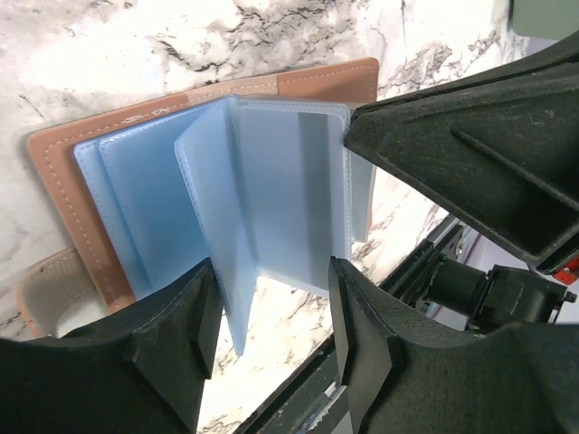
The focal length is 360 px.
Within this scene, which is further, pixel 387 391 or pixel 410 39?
pixel 410 39

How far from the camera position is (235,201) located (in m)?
0.159

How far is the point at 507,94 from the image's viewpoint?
0.107 metres

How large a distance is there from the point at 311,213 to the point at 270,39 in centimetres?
8.5

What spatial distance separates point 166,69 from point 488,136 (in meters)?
0.118

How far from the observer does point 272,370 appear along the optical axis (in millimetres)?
263

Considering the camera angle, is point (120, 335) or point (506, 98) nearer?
point (120, 335)

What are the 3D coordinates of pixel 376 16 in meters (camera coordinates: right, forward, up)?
(0.053, 0.222, 0.129)

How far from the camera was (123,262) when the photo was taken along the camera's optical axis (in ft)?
0.443

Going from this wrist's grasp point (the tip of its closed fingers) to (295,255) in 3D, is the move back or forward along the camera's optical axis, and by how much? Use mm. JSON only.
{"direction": "forward", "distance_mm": 22}

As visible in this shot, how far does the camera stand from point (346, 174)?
137mm

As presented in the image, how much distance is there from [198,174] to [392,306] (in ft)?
0.246

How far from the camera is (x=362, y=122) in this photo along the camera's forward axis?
0.405ft

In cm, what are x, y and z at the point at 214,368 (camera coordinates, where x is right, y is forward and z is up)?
(-4.7, 21.2, -8.8)

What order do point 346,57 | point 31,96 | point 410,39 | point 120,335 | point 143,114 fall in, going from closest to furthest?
1. point 120,335
2. point 31,96
3. point 143,114
4. point 346,57
5. point 410,39

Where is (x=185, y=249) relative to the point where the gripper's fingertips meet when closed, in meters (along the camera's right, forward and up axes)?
(-0.040, 0.006, 0.007)

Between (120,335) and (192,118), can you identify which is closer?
(120,335)

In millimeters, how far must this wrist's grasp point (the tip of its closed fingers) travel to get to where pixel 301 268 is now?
27

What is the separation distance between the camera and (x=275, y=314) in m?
0.241

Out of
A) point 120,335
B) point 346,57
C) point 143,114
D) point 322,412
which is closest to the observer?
point 120,335

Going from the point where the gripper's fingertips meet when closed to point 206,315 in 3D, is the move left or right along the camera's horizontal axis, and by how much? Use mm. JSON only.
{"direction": "left", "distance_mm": 23}

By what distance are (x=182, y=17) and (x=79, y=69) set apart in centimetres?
4.3

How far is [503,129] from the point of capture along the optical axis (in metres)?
0.113

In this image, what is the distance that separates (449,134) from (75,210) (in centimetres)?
12.9

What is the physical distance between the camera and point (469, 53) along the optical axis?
1.172ft

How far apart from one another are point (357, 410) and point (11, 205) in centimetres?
12.3

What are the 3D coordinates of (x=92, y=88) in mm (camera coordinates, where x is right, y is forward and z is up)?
(-67, 118, 45)
